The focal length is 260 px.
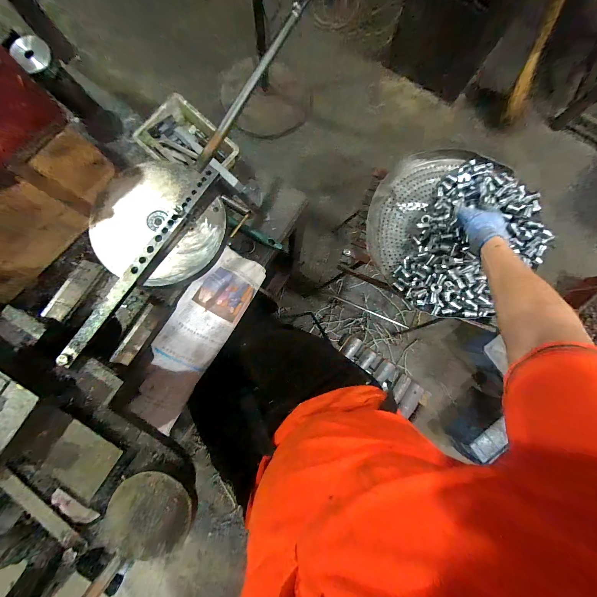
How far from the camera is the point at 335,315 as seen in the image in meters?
1.239

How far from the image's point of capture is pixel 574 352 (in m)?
0.238

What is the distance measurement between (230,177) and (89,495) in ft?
1.674

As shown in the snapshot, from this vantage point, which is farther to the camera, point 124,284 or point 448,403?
point 448,403

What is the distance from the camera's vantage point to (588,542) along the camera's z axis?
12.9cm

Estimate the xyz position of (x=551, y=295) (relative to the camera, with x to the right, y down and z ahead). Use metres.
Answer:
(0.308, -0.003, 0.312)

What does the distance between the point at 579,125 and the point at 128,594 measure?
3004 mm

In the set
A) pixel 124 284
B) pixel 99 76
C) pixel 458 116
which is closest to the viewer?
pixel 124 284

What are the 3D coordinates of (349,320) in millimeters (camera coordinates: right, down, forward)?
(246, 106, 1234)

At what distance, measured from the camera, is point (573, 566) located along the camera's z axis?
12.5 cm

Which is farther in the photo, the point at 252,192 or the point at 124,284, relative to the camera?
the point at 252,192

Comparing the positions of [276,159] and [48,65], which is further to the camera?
[276,159]

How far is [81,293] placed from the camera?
390mm

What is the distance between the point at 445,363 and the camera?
4.032 ft

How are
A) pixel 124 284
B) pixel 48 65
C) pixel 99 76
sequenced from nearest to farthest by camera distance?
1. pixel 124 284
2. pixel 48 65
3. pixel 99 76

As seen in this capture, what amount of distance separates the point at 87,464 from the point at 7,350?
17.2cm

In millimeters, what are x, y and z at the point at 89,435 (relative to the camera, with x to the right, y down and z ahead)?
(-269, 177, 331)

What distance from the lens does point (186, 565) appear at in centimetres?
105.5

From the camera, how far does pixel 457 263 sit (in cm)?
53.5

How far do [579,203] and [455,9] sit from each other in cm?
113.1

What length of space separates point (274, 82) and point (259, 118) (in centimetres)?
16.9

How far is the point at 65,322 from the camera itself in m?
0.376

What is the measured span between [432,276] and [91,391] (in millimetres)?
623
